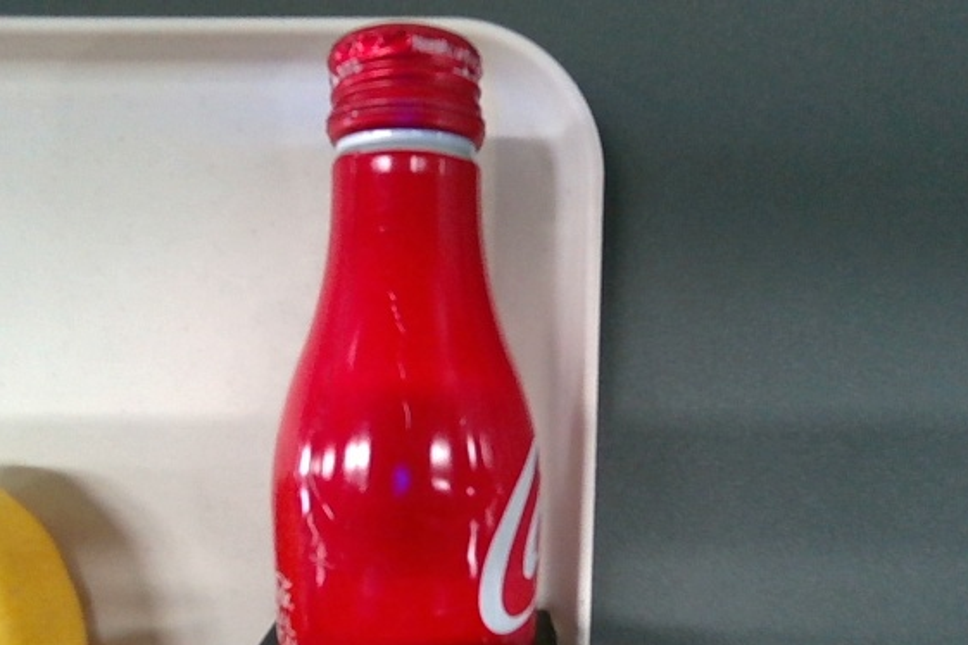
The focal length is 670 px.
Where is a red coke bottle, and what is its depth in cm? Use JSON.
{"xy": [408, 475], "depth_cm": 10.4}
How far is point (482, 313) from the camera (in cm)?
11.2
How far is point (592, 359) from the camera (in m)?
0.154
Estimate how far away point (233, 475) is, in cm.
16.5
